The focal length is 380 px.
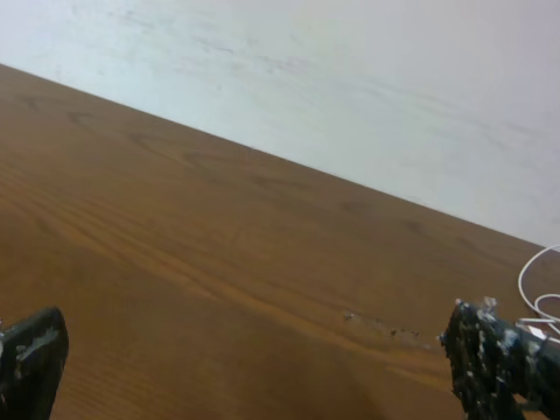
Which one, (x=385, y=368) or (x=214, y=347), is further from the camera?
(x=385, y=368)

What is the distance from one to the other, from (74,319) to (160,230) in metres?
0.13

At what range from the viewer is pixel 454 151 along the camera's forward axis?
570mm

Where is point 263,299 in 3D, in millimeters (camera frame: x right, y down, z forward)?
(-16, 81, 344)

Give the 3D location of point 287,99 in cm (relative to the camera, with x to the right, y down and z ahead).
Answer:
(1.0, -17.0, 58.5)

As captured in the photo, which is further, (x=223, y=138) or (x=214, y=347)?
(x=223, y=138)

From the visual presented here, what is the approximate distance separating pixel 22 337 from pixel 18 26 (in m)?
0.77

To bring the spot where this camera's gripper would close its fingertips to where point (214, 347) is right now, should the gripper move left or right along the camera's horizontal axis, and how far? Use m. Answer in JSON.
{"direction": "left", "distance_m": 0.043}

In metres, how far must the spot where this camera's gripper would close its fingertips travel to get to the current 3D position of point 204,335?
0.22

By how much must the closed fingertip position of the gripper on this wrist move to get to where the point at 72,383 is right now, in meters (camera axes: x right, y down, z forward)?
(-0.126, 0.078, 0.139)

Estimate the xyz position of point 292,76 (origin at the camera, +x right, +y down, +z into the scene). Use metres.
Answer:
(0.017, -0.200, 0.568)

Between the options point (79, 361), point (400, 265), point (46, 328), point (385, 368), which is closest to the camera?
point (46, 328)

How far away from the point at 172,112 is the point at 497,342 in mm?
630

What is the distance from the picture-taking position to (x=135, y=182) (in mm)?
450

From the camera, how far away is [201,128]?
2.087 feet

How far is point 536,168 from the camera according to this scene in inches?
21.98

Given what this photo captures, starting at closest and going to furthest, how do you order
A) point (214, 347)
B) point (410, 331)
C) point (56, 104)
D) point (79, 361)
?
point (79, 361)
point (214, 347)
point (410, 331)
point (56, 104)

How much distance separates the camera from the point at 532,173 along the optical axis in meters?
0.56

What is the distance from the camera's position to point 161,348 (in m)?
0.27

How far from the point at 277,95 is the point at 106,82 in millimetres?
305

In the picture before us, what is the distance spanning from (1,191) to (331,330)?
0.36 meters

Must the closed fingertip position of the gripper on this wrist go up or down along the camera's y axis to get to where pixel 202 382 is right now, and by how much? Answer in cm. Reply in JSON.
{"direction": "down", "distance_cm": 8.6}

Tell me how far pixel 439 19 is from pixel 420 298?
1.169 feet

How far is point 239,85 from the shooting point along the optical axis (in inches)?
23.25

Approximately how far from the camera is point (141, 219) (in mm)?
393

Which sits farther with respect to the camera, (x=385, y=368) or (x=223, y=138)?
(x=223, y=138)

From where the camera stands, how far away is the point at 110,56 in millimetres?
613
